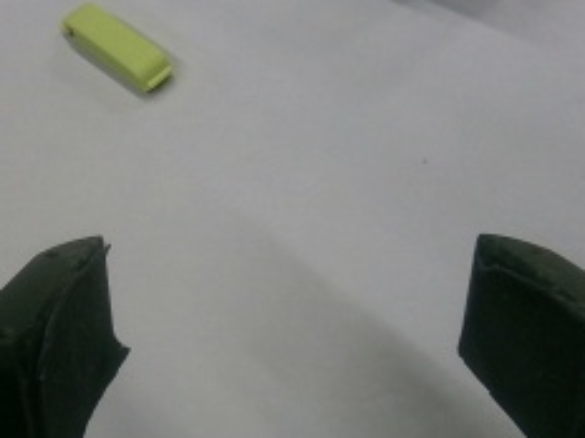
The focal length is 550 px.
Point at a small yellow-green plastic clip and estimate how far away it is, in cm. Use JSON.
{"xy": [117, 46], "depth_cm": 19.7}
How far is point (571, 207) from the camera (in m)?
0.140
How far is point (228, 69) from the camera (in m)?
0.193
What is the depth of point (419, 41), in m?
0.178
